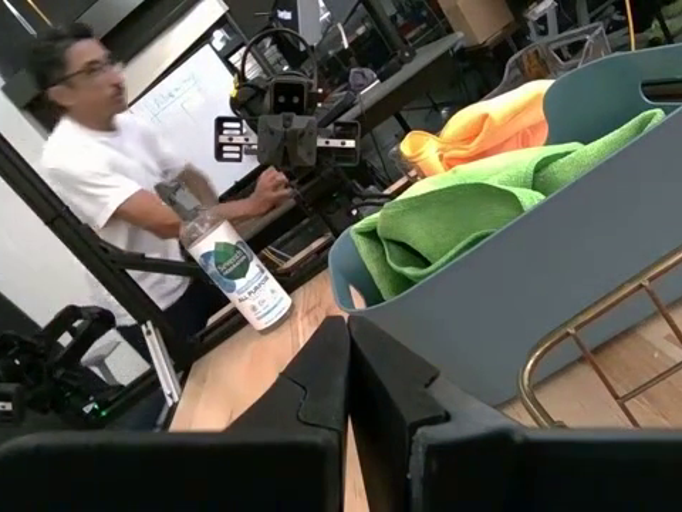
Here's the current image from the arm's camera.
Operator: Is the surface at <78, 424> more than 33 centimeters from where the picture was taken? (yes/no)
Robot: yes
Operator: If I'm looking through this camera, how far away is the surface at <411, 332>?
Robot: The depth is 28.0 centimeters.
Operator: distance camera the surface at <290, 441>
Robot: Around 3.4 centimeters.
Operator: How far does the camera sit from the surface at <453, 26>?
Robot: 246.1 centimeters from the camera.
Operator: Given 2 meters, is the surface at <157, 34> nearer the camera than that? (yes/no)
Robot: no
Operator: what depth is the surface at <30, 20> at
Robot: 276.9 centimeters, roughly.
